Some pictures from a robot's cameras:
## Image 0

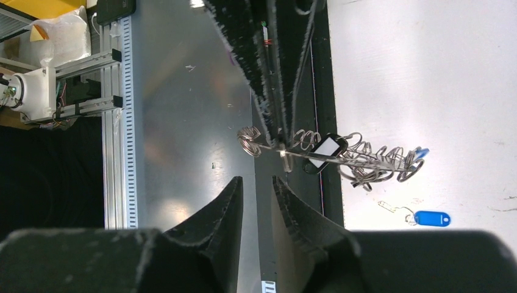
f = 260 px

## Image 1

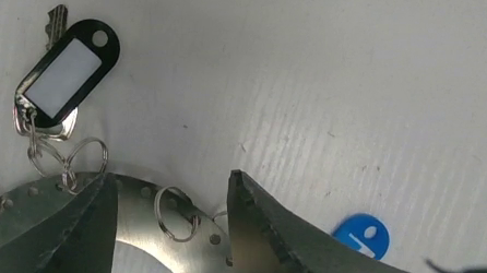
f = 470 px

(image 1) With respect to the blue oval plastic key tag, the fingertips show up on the left side of the frame.
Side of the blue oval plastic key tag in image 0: right.
